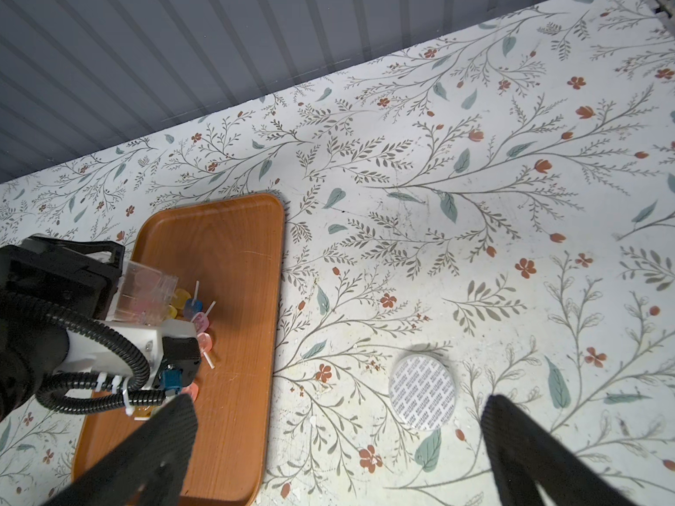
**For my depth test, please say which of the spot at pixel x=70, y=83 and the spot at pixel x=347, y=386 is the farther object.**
The spot at pixel x=70, y=83.

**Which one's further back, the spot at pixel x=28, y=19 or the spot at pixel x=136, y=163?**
The spot at pixel x=136, y=163.

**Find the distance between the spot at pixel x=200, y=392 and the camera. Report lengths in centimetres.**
30.9 centimeters.

